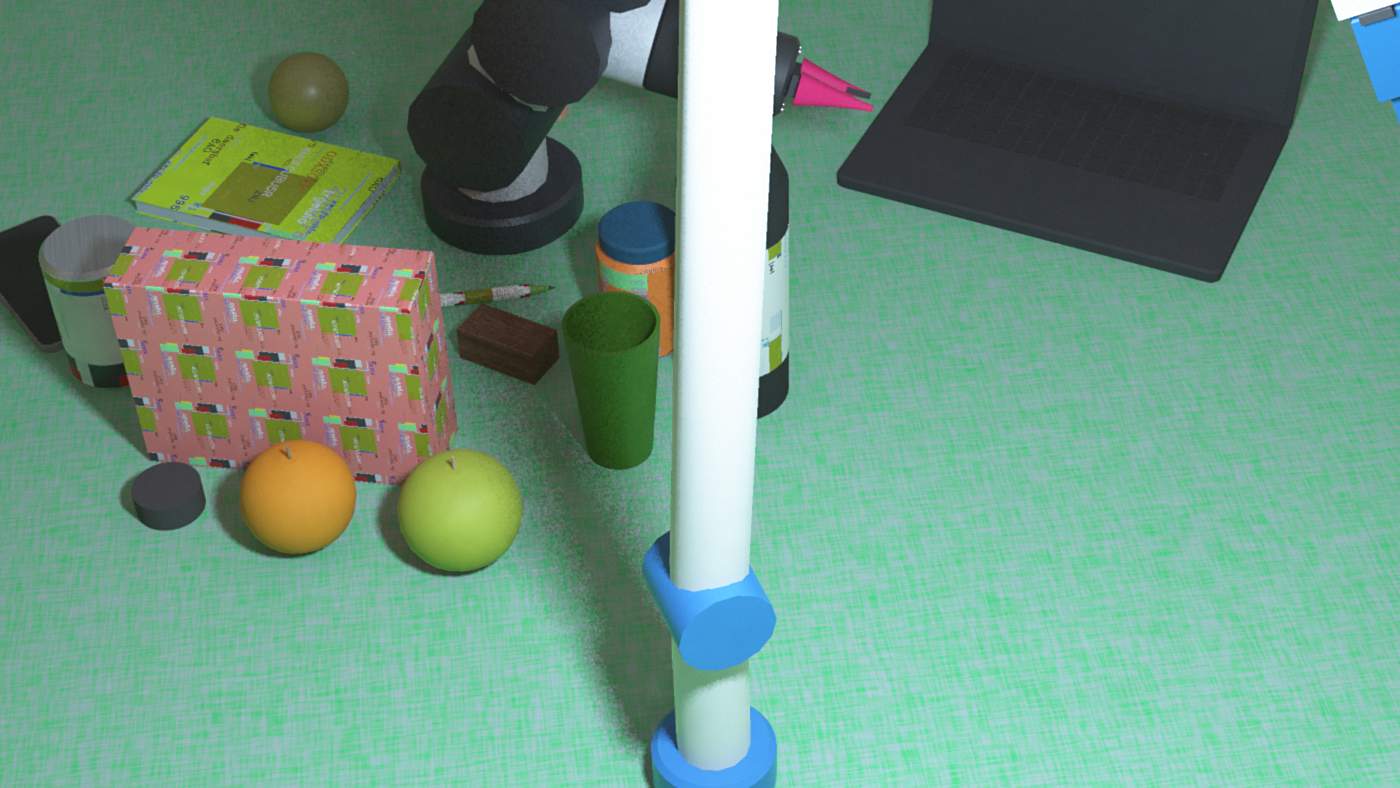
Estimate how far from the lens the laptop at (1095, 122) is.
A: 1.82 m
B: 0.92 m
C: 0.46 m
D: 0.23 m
A
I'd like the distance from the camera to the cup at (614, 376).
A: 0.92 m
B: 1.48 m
B
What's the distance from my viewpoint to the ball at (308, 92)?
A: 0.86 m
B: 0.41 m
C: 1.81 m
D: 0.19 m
C
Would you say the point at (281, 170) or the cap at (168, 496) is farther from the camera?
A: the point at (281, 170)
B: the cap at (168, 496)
A
